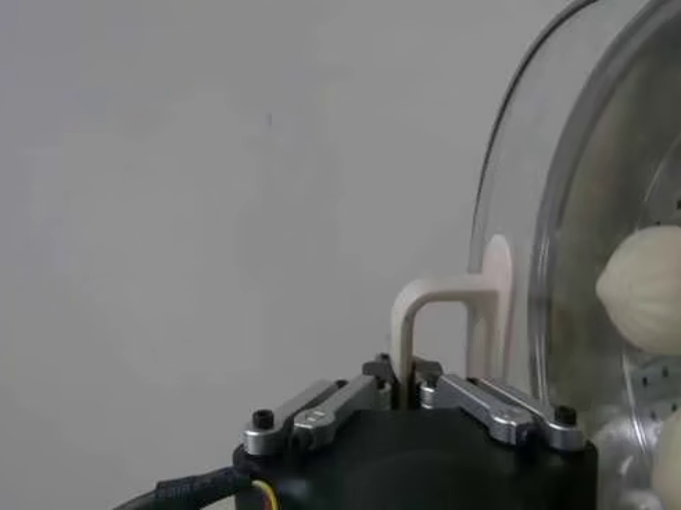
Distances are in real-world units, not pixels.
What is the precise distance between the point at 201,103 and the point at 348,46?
0.17 meters

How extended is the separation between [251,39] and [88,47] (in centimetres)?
17.8

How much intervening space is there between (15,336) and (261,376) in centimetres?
29.4

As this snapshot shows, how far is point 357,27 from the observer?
467mm

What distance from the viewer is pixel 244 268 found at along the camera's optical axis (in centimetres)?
51.3

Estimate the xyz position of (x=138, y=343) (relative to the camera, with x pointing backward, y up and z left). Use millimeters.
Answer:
(-540, -101, 231)

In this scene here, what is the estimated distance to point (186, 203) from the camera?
0.51m

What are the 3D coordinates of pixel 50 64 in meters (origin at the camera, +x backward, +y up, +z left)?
(-0.512, 0.204, 0.310)

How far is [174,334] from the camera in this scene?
53.3 cm

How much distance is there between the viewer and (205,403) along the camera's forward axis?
0.54m

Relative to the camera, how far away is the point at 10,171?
53.4cm

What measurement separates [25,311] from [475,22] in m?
0.59

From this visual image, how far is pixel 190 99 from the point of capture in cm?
50.0

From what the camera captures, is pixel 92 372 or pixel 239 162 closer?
pixel 239 162

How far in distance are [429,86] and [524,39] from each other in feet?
0.35

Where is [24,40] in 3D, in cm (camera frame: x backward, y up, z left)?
(-51.2, 22.8, 33.6)

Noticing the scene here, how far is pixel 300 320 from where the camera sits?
20.16 inches

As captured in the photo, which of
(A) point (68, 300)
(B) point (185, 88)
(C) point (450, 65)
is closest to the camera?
(C) point (450, 65)

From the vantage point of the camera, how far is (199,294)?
52.4 cm

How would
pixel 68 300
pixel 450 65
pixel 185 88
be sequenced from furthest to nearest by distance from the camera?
pixel 68 300 → pixel 185 88 → pixel 450 65

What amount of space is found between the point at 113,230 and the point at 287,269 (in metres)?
0.20

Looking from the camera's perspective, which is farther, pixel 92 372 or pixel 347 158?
pixel 92 372
